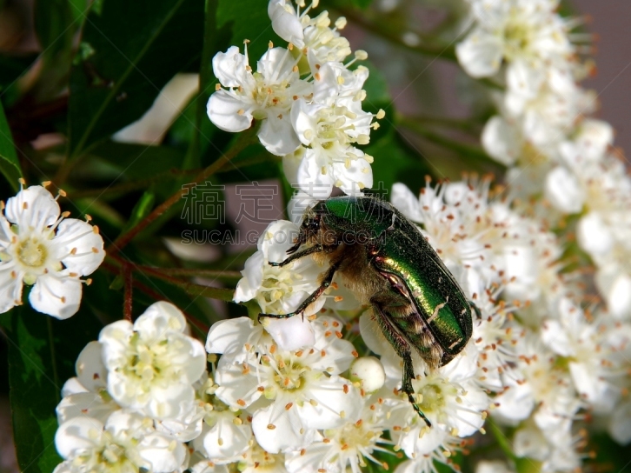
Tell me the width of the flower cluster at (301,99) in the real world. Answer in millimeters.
13
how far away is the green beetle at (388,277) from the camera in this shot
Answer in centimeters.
9.9
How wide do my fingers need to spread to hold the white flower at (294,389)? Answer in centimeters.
1.1
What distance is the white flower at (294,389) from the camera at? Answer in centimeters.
9.7
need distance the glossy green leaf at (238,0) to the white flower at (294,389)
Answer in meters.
0.035
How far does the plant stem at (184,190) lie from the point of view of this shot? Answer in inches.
4.0
